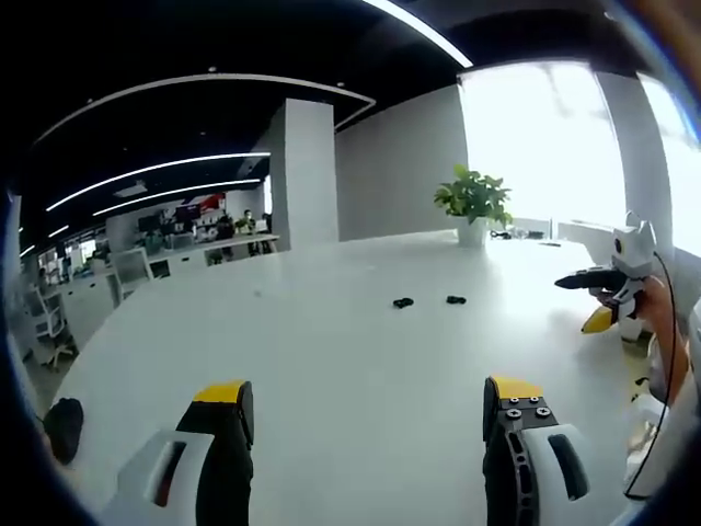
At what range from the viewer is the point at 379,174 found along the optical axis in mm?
3326

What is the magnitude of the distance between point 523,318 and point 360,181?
378.4 cm

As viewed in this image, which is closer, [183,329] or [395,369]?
[395,369]

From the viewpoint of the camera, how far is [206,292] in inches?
19.22

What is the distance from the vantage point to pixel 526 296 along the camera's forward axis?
355 mm

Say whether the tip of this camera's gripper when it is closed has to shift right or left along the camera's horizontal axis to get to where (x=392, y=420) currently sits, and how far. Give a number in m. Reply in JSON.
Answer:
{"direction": "right", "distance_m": 0.027}

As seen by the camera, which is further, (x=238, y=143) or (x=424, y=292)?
(x=238, y=143)

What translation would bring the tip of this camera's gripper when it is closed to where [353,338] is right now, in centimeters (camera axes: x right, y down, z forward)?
(-0.7, 2.7, 15.7)

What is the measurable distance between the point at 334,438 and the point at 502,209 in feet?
3.428

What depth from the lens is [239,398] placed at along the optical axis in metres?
0.078

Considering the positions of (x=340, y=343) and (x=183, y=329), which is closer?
(x=340, y=343)

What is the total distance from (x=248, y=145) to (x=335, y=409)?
17.634 ft

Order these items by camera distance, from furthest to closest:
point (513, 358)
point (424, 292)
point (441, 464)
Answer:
1. point (424, 292)
2. point (513, 358)
3. point (441, 464)

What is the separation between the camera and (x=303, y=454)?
4.82 inches

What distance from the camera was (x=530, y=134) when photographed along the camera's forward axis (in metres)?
1.549

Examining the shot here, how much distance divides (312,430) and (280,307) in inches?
10.58

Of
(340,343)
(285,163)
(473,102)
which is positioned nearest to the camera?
(340,343)

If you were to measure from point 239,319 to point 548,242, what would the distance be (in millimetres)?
1462

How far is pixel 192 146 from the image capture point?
10.492 ft

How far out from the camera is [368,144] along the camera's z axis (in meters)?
3.329

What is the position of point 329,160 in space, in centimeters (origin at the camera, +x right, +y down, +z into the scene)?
(-51.2, -187.6, 342.8)

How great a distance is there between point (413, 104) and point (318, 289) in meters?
3.209

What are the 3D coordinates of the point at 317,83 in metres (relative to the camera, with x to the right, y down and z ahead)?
(-0.569, -2.510, 2.223)

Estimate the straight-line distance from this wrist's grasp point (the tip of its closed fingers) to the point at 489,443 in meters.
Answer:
0.083

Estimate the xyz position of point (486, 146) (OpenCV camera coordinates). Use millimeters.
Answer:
(1408, -1443, 2010)

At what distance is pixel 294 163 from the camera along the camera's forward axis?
3081mm

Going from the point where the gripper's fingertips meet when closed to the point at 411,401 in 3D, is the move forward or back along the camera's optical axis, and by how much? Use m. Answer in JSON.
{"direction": "forward", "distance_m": 0.047}
